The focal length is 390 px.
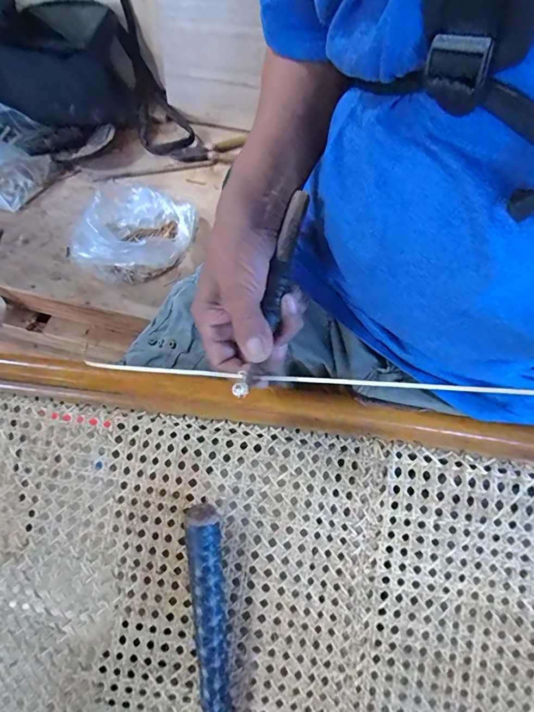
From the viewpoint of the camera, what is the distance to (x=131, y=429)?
1.210 ft

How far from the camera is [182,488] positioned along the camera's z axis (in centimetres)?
36.0

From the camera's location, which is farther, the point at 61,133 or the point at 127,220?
the point at 61,133

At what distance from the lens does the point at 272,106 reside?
31.0cm

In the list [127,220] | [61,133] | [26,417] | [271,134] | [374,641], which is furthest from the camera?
[61,133]

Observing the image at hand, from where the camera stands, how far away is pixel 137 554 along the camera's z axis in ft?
1.163

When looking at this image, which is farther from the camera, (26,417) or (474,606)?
(26,417)

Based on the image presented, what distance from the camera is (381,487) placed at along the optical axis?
0.349 meters

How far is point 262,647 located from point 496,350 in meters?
0.314

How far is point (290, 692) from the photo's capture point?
337 millimetres

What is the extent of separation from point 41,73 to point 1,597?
69.8 centimetres

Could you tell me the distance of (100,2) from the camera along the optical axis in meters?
0.587

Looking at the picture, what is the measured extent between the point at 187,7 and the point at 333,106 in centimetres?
41.1

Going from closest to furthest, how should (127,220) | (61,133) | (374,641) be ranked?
(374,641), (127,220), (61,133)

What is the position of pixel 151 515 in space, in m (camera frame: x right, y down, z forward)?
(-0.105, 0.145, 0.358)

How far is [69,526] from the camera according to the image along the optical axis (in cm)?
35.8

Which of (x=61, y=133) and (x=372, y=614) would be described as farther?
(x=61, y=133)

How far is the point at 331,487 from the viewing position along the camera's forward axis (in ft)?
1.155

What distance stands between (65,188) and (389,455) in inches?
23.07

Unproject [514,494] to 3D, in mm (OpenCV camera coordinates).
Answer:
(215, 121, 343)

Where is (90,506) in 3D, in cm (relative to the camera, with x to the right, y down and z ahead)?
(-16.2, 13.8, 36.0)

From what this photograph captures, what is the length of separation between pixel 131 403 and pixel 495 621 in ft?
1.216

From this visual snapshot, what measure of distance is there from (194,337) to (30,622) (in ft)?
0.963
